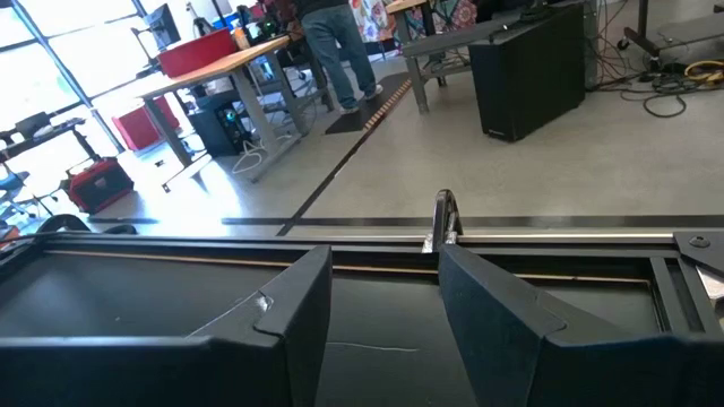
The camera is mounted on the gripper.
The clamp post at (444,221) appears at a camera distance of 29.7 centimeters.
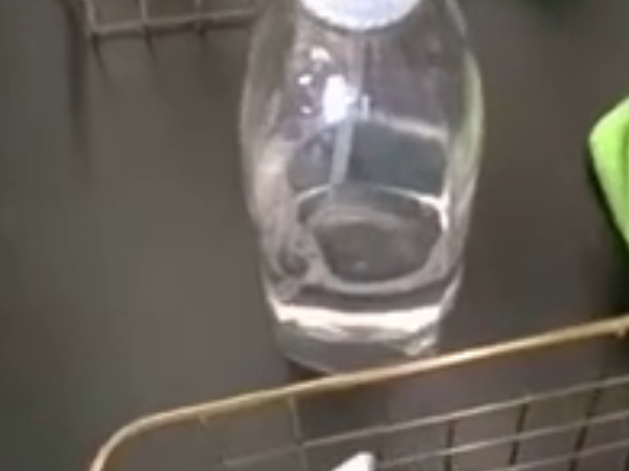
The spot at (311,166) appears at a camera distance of 32.0 centimeters.
